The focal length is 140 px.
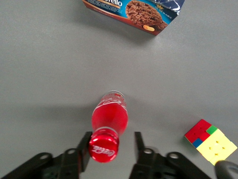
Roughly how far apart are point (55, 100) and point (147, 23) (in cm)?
24.1

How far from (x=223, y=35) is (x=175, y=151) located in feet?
0.880

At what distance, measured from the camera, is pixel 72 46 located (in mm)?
292

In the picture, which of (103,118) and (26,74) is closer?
(103,118)

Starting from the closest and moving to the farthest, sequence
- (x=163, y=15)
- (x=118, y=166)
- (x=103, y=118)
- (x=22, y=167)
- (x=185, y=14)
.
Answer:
(x=22, y=167) → (x=103, y=118) → (x=163, y=15) → (x=185, y=14) → (x=118, y=166)

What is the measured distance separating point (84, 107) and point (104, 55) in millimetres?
119

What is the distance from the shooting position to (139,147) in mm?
116

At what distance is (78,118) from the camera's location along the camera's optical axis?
314 mm

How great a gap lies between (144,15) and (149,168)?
218 mm

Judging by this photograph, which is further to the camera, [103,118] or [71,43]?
[71,43]

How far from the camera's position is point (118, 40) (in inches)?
11.46

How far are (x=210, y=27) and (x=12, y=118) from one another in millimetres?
462

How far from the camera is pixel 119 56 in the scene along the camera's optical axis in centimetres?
29.6

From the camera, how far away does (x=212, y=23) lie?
0.940 ft

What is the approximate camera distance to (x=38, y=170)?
0.301ft

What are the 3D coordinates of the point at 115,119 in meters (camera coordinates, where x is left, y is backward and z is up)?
(0.006, -0.163, -0.034)

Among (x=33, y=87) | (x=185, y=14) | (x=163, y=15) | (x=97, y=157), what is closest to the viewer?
(x=97, y=157)

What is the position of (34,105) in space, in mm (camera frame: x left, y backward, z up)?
(188, -310, -35)

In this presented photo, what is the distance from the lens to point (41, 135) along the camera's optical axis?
32.0cm

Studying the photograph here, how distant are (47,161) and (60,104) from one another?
226 millimetres

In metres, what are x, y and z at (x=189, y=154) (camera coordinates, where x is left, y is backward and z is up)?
(-0.157, -0.327, -0.149)

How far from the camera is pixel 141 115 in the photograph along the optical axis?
0.314 m
